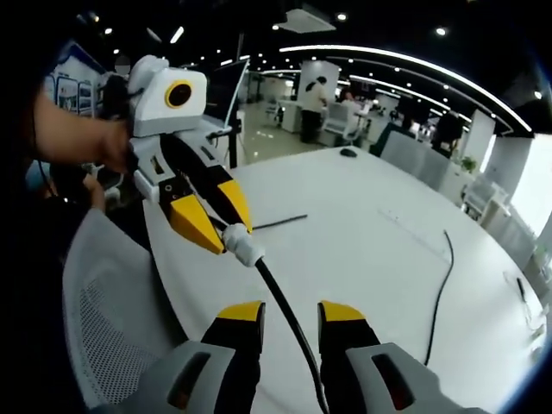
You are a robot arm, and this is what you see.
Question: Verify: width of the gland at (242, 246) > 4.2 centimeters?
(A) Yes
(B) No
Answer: B

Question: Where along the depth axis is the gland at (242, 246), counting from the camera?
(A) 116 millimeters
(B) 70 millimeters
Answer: A

